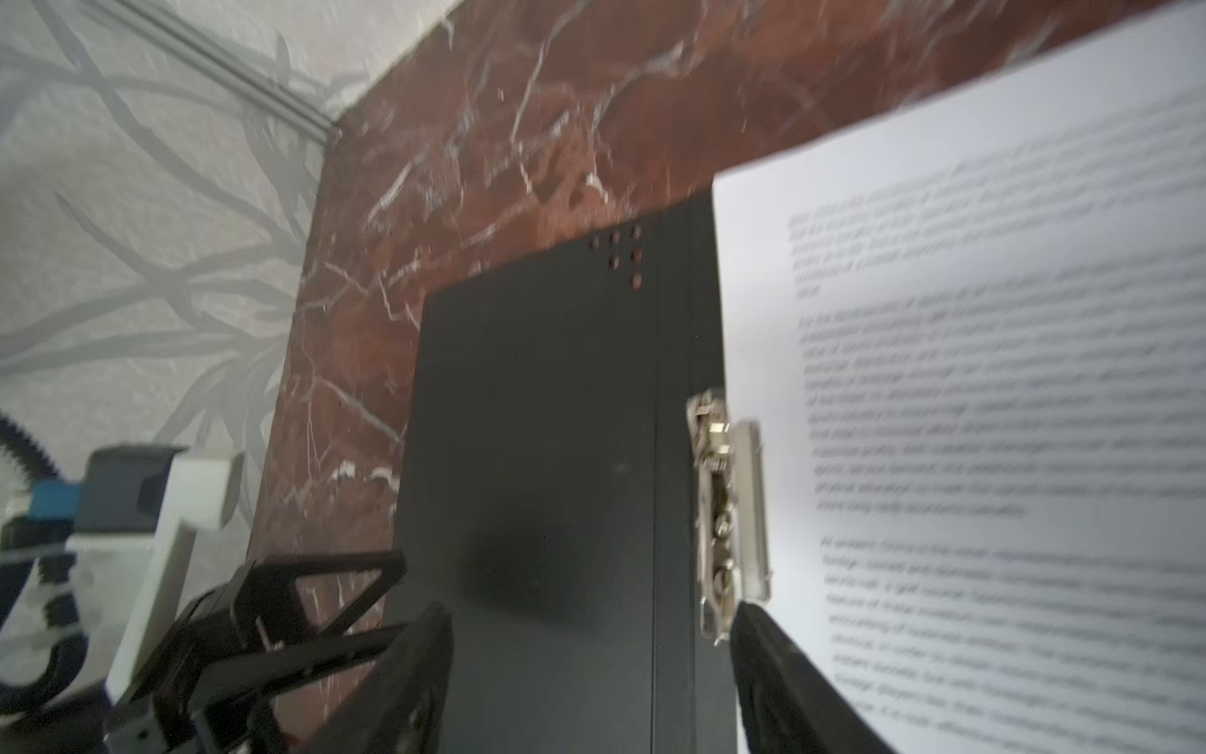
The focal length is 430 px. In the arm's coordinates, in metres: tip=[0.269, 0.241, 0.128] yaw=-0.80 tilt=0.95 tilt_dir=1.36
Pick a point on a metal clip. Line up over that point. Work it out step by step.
Metal clip: pixel (724, 509)
Going straight down, the gripper lands at: (743, 569)
Offset right in the image ~ -0.006 m
Offset up in the image ~ 0.023 m
Image right, in the arm's axes = (cos(yaw), sin(yaw)) = (cos(-0.80), sin(-0.80)) = (0.697, -0.717)
Image up, in the arm's axes = (-sin(yaw), cos(yaw)) = (0.717, 0.697)
Move = offset right * image right + offset up * image up = -0.006 * (0.697, -0.717) + 0.023 * (0.717, 0.697) = (0.012, 0.020) m
Goal = tip + move = (0.269, 0.241) + (0.012, 0.020) = (0.281, 0.261) m
Distance to move = sqrt(0.012**2 + 0.020**2) = 0.023 m
Lined up before moving (within 0.02 m)? 0.023 >= 0.02, so no
